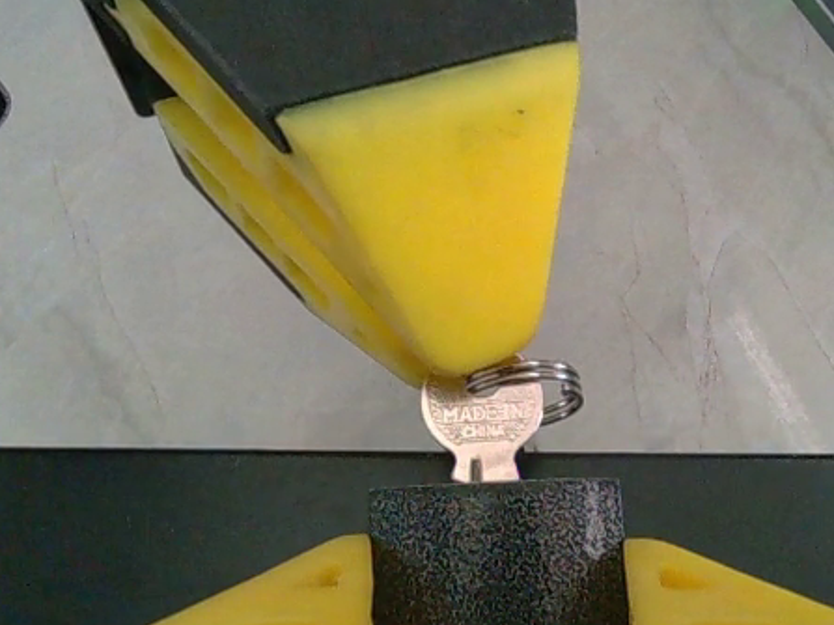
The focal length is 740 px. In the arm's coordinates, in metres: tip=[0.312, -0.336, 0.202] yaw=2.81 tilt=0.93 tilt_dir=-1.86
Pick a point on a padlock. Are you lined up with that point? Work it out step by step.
Padlock: at (495, 596)
Spot straight below the gripper: (504, 585)
Gap right in the image: about -0.001 m
Gap up in the image: about -0.001 m
Image right, in the arm's axes = (cos(yaw), sin(yaw)) = (cos(2.81), sin(2.81)) = (-0.946, 0.326)
Image up, in the arm's axes = (-sin(yaw), cos(yaw)) = (-0.326, -0.946)
Move = gap right * image right + gap up * image up = -0.001 * (-0.946, 0.326) + (-0.001) * (-0.326, -0.946) = (0.001, 0.001) m
Target = tip + move = (0.312, -0.336) + (0.001, 0.001) = (0.313, -0.335) m
Distance to move = sqrt(0.001^2 + 0.001^2) = 0.001 m
Lined up (within 0.02 m)? 0.001 < 0.02, so yes
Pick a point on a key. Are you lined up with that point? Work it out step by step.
Key: at (486, 420)
Spot straight below the gripper: (504, 585)
Gap right in the image: about -0.002 m
Gap up in the image: about 0.021 m
Image right, in the arm's axes = (cos(yaw), sin(yaw)) = (cos(2.81), sin(2.81)) = (-0.946, 0.326)
Image up, in the arm's axes = (-sin(yaw), cos(yaw)) = (-0.326, -0.946)
Move = gap right * image right + gap up * image up = -0.002 * (-0.946, 0.326) + 0.021 * (-0.326, -0.946) = (-0.005, -0.021) m
Target = tip + move = (0.312, -0.336) + (-0.005, -0.021) = (0.307, -0.357) m
Distance to move = sqrt((-0.005)^2 + (-0.021)^2) = 0.022 m
Lined up (within 0.02 m)? 0.022 >= 0.02, so no
